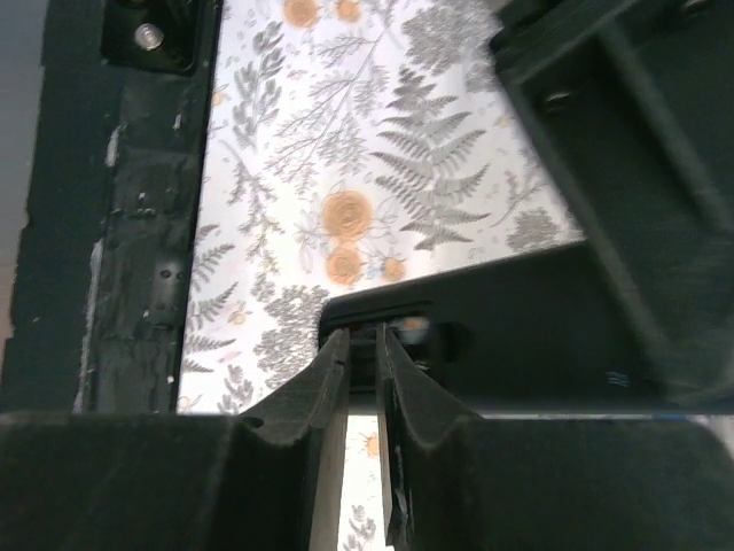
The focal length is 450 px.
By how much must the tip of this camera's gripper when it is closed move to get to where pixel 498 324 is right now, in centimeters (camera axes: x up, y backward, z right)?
(0.7, 2.3, 3.8)

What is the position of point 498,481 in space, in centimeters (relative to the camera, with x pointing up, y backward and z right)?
(-1.4, -3.2, 0.9)

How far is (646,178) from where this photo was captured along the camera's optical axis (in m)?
0.097

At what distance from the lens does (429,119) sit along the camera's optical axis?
37.7 cm

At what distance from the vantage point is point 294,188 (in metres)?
0.357

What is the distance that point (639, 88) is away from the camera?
3.67 inches

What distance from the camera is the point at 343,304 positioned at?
0.548 feet

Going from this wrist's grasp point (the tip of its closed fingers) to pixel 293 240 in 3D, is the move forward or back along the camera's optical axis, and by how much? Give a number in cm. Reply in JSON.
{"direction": "forward", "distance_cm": 20.4}

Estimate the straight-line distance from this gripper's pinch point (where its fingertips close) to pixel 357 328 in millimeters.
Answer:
9

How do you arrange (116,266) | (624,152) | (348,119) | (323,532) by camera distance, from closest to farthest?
(323,532) → (624,152) → (116,266) → (348,119)

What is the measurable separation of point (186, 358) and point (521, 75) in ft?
1.014

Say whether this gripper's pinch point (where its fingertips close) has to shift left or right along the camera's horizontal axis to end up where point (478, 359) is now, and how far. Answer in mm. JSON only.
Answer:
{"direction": "right", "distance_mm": 33}

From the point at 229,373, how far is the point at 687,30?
0.324 metres

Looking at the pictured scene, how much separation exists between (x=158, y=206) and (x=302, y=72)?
6.14 inches

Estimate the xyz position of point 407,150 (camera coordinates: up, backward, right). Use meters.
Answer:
(0.107, -0.372, 0.033)

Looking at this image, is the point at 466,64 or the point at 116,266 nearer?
the point at 116,266

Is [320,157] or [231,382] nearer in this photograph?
[231,382]

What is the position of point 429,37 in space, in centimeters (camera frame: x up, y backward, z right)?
(20.8, -38.3, 5.3)

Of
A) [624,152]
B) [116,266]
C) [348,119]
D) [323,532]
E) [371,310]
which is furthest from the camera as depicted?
[348,119]

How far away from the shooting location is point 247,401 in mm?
340

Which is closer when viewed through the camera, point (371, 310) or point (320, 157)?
point (371, 310)

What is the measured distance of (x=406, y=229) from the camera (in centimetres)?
36.7

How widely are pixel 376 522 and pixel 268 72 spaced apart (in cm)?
36.5

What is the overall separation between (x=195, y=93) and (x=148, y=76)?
3.7 centimetres

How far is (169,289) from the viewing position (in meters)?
0.338

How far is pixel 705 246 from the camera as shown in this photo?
91 mm

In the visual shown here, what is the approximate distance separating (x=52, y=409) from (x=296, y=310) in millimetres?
187
